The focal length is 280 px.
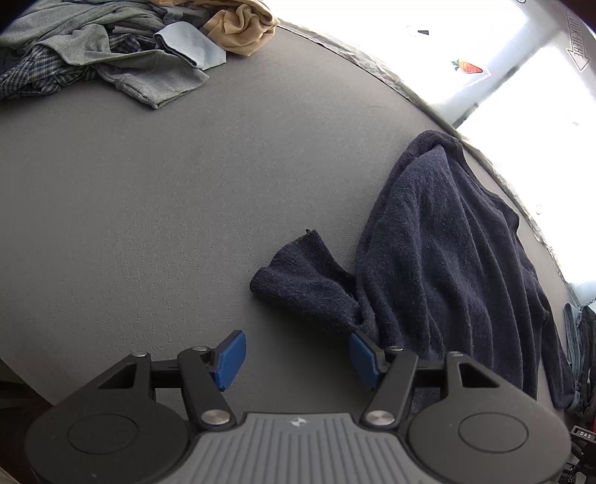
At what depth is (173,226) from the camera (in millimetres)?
216

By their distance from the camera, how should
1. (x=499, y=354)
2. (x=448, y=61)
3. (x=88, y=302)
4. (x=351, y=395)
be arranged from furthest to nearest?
(x=448, y=61)
(x=499, y=354)
(x=351, y=395)
(x=88, y=302)

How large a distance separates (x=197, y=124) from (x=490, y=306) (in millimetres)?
446

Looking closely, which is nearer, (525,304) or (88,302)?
(88,302)

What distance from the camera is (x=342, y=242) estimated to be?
0.278m

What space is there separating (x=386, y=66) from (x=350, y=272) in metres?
0.567

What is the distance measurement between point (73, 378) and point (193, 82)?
354mm

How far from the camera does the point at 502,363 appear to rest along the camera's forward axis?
0.968 ft

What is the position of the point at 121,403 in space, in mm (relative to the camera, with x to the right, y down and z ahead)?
(-49, 38, 61)

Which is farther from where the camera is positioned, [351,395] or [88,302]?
[351,395]

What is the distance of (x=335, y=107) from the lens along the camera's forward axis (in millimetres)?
379

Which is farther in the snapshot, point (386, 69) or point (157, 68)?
point (386, 69)

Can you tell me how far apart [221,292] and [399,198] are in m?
0.189

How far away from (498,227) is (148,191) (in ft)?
1.772

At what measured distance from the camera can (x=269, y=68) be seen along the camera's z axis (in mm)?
365

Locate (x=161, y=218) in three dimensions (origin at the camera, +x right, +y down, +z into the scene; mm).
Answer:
(-114, -45, 214)

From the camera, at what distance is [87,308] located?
0.542 feet

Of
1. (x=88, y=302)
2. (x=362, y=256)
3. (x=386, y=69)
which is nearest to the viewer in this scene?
(x=88, y=302)

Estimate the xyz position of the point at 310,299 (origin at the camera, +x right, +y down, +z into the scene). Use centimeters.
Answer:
(1.0, 2.1, 20.5)

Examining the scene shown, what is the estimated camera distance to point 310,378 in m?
0.214

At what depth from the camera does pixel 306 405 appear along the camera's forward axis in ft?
0.670

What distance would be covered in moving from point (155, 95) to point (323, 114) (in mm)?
233

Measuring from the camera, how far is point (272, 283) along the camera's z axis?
216 mm
